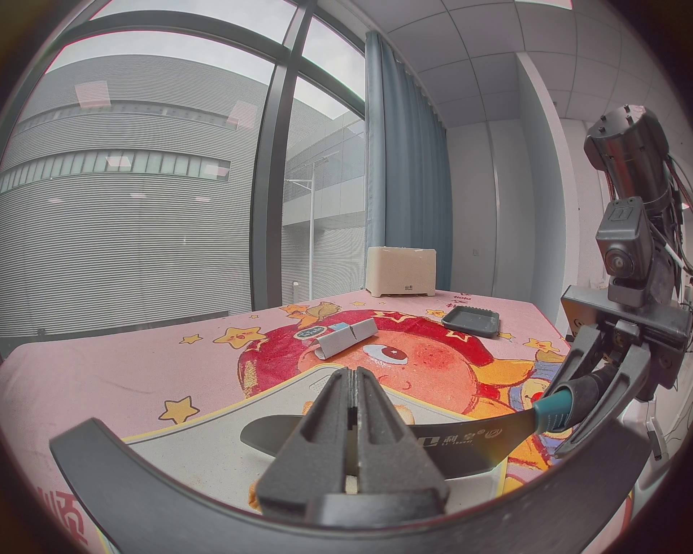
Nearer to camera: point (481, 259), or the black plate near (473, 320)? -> The black plate near (473, 320).
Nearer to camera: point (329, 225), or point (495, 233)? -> Point (329, 225).
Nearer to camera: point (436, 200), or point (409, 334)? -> Point (409, 334).
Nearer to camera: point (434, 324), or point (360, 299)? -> Point (434, 324).
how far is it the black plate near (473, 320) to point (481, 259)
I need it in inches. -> Approximately 93.1 in.
